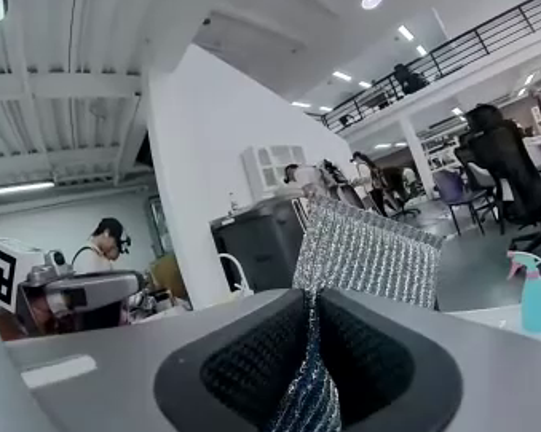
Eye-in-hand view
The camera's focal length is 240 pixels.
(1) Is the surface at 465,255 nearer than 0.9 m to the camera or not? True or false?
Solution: false
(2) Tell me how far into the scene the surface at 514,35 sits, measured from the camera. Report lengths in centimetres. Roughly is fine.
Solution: 273 cm
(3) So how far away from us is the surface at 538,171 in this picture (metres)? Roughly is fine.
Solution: 0.91 m
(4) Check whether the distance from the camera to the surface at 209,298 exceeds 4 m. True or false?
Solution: false
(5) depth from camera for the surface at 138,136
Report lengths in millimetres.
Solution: 2777 mm
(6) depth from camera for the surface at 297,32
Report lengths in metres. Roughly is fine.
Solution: 5.92 m
